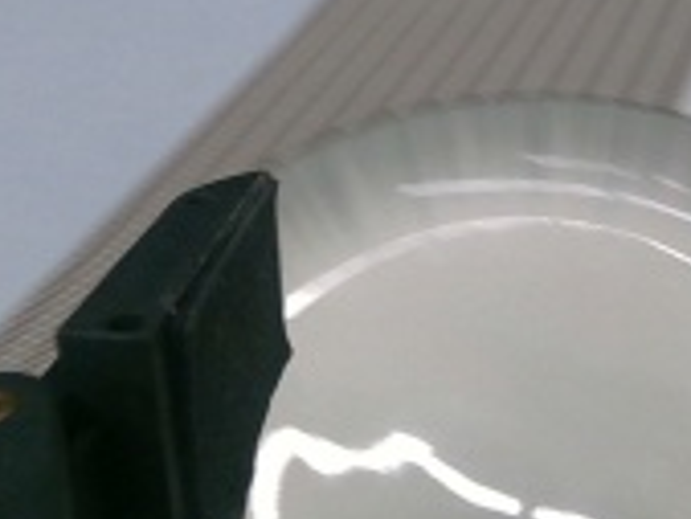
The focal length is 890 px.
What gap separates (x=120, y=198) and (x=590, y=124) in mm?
147

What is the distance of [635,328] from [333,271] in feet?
0.250

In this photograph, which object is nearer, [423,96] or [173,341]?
[173,341]

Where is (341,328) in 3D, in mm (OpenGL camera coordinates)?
(0, -17, -218)

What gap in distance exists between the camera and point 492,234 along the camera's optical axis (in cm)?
23.0

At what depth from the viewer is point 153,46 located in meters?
0.351

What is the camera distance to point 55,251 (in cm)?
27.4

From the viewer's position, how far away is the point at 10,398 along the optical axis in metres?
0.076

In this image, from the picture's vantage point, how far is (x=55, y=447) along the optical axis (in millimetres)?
69

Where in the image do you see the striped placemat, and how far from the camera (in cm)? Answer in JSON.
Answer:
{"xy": [582, 14], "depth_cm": 31.2}

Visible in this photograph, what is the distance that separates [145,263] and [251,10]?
293mm

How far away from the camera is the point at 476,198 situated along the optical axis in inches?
9.13

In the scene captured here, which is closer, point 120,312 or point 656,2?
point 120,312

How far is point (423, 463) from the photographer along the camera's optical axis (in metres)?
0.194

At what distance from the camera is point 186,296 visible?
81 millimetres

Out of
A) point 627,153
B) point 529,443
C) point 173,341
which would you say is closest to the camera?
point 173,341

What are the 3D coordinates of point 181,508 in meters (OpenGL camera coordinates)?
(-0.013, -0.021, -0.079)
